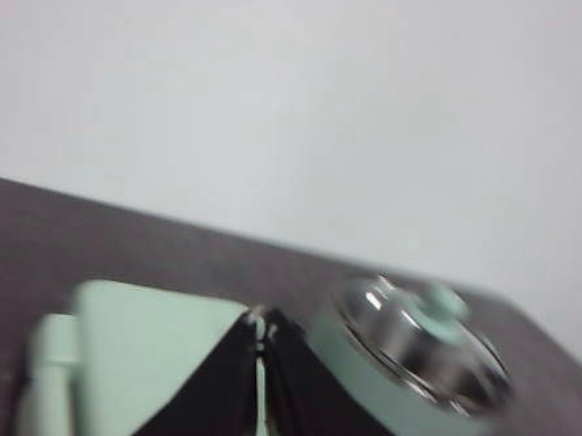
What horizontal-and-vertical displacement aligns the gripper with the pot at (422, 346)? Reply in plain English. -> The planar move that aligns the end effector with the pot at (422, 346) is 5.2 inches to the right and 8.8 inches down.
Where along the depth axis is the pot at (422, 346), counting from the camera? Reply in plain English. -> As far as I can tell, the pot at (422, 346) is 19.4 inches from the camera.
